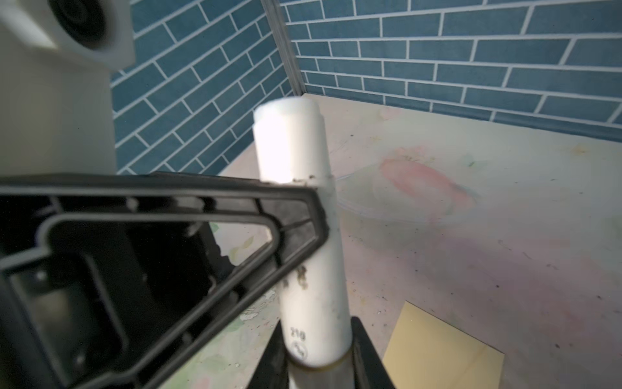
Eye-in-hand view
Q: What is the direct line distance between point <224, 57> and the cap at <289, 144>? Tell me briefly.
A: Roughly 64.6 centimetres.
Q: In this picture, how far from the camera is the cap at <289, 144>? Answer in a sentence.
A: I'd estimate 6.5 centimetres.
Q: Determine whether point <434, 288> is positioned farther from the camera than point <99, 240>. Write 1 for yes and 0 for no.
A: 1
